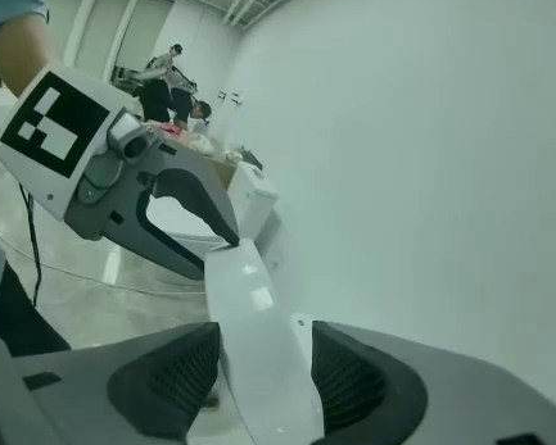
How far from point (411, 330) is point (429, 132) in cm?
56.4

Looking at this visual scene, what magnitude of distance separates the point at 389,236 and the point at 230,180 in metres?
0.991

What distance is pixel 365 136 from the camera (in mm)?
663

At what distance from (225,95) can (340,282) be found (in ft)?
10.975

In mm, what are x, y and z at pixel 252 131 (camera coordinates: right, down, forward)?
(-215, -781, 1565)

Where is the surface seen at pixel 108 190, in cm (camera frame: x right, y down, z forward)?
(-11.4, -2.2, 10.4)

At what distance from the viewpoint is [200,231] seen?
35.21 inches

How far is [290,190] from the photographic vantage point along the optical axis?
0.993m

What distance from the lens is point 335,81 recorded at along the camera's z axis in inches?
32.29

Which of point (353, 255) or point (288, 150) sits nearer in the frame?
point (353, 255)

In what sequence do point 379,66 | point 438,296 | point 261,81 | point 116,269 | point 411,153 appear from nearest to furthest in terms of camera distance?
1. point 438,296
2. point 411,153
3. point 379,66
4. point 116,269
5. point 261,81

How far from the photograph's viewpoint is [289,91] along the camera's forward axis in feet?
3.832

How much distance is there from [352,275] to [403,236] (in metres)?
0.212

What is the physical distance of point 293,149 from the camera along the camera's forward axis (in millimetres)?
1032

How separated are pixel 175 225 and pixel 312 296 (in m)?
0.693

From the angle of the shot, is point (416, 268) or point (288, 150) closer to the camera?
point (416, 268)

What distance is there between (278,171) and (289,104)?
0.465 metres

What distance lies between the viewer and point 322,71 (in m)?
0.908

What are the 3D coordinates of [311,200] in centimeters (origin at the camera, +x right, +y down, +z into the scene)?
(14.8, -9.7, 85.4)

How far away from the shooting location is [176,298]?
3.091 ft

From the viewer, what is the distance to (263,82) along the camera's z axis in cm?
158.0

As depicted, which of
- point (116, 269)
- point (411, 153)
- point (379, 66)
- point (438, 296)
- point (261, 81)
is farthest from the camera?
point (261, 81)

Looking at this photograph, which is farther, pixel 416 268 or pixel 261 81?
pixel 261 81
